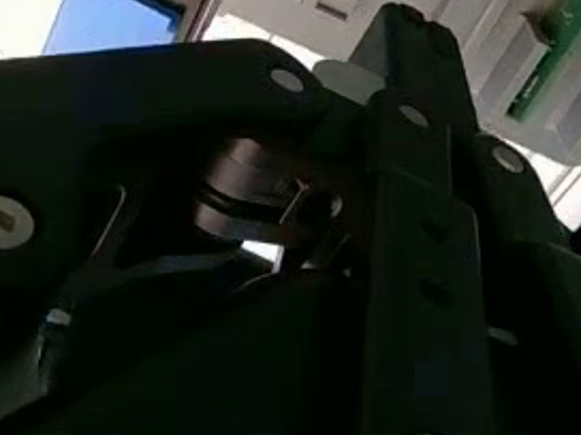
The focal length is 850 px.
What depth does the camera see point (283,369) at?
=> 3.1 inches.
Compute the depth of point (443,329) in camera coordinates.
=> 3.2 inches.
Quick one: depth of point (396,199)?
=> 3.8 inches.
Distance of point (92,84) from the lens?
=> 3.9 inches.
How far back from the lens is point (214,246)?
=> 4.5 inches.
